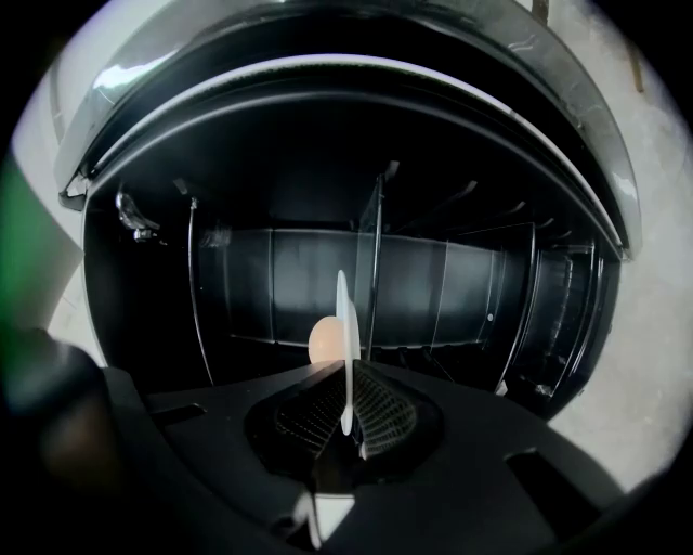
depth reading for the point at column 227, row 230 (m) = 0.28
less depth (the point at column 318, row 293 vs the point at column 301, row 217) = point at column 301, row 217
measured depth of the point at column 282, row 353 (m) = 0.38
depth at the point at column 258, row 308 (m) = 0.40
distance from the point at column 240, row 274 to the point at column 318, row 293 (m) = 0.21
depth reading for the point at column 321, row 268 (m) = 0.38
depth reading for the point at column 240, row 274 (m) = 0.38
